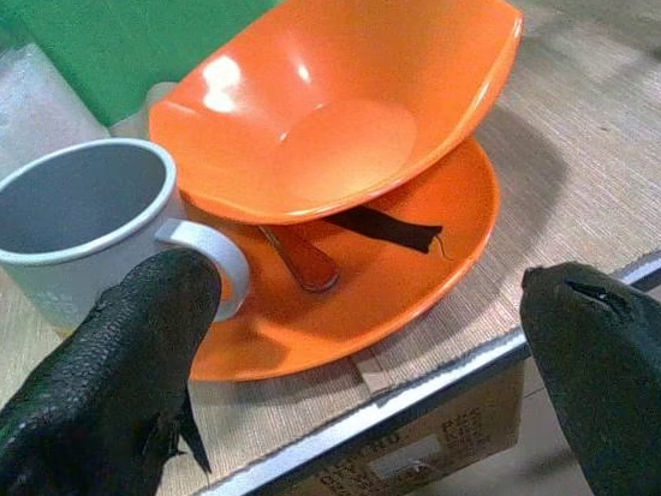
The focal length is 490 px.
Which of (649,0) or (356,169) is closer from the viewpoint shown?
(356,169)

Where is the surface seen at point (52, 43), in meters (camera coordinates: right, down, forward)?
(-0.209, -0.153, 0.360)

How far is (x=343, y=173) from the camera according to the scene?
0.287 m

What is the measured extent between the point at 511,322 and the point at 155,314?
0.176m

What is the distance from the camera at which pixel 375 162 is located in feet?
0.932

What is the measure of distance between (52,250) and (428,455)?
60.9 centimetres

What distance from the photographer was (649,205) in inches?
9.12

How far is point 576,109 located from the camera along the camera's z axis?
28.3cm

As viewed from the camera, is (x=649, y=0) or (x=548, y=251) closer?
(x=548, y=251)

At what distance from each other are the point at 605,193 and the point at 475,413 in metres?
0.458

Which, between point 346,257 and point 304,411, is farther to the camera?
point 346,257

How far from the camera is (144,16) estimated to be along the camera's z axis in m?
0.373

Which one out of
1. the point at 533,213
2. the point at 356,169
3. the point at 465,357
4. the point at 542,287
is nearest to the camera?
the point at 542,287

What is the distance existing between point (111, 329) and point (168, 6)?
37.9 cm

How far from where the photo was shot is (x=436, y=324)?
0.221 m

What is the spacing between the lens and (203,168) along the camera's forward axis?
25.2 centimetres

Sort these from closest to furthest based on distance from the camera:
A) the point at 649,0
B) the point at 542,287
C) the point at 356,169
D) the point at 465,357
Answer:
1. the point at 542,287
2. the point at 465,357
3. the point at 356,169
4. the point at 649,0

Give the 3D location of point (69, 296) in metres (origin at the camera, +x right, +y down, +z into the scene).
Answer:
(-0.097, 0.018, 0.181)

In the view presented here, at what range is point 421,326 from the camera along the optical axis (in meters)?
0.222

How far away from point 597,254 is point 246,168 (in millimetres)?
186

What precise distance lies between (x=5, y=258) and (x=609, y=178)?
268mm

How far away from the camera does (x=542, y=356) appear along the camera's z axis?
0.093 meters

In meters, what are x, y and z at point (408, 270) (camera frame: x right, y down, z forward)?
(0.036, 0.011, 0.233)
